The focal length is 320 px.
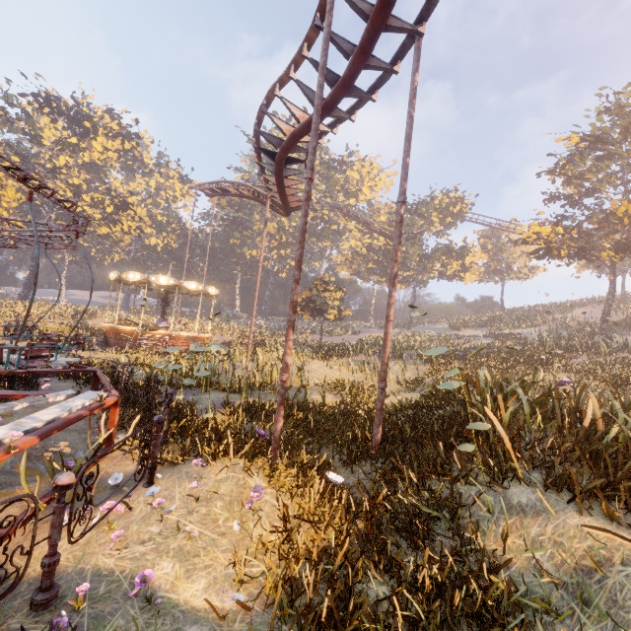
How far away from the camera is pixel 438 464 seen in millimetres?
4660

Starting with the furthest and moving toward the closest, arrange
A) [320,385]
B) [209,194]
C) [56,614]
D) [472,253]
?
1. [472,253]
2. [209,194]
3. [320,385]
4. [56,614]

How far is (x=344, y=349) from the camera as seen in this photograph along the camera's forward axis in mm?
25281

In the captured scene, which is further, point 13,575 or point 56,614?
point 13,575

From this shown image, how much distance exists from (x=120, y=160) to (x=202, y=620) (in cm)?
6024

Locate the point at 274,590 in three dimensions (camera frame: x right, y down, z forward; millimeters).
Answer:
(-425, 2851, 3275)

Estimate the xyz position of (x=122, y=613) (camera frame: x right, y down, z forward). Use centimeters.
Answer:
(-183, 284, 300)

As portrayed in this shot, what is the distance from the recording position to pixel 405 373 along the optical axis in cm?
1775

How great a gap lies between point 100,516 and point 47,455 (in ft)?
7.94

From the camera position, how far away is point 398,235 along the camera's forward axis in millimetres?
6773

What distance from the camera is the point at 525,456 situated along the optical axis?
14.8ft

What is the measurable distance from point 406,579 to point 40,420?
4918 mm

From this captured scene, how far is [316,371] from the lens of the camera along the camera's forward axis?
17.0 meters

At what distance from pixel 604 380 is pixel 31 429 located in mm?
18897

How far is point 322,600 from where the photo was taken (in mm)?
3172

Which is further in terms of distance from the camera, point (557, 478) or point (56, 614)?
point (557, 478)

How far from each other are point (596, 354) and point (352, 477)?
22.4 meters

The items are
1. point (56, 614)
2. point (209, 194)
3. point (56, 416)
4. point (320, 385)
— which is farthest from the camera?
point (209, 194)

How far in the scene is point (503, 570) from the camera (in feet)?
11.1

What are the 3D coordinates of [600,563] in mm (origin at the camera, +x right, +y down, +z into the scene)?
(2700, 2346, 2984)

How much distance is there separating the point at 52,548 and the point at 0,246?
22.7 feet

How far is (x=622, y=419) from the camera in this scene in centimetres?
610

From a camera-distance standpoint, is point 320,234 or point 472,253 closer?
point 472,253
